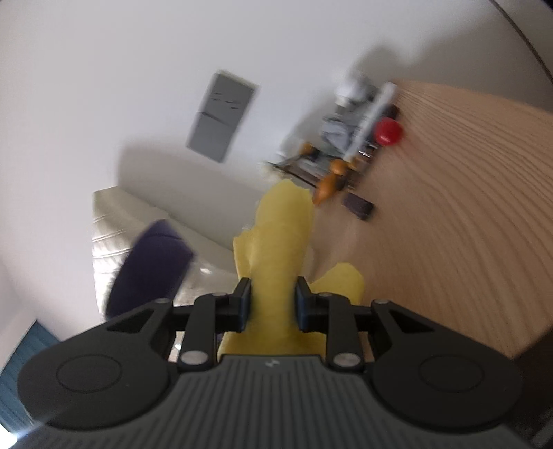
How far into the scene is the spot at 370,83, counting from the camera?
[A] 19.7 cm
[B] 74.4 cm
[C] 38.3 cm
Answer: [C] 38.3 cm
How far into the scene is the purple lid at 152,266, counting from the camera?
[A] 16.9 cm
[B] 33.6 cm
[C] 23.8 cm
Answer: [A] 16.9 cm
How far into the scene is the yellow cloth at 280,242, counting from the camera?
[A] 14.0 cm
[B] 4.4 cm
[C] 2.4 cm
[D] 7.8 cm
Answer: [A] 14.0 cm
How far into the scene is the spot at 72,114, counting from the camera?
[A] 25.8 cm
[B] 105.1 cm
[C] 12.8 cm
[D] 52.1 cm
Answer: [D] 52.1 cm
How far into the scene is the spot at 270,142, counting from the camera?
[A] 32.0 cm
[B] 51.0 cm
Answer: [B] 51.0 cm
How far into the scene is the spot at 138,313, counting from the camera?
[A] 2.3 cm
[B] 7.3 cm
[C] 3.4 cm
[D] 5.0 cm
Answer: [B] 7.3 cm
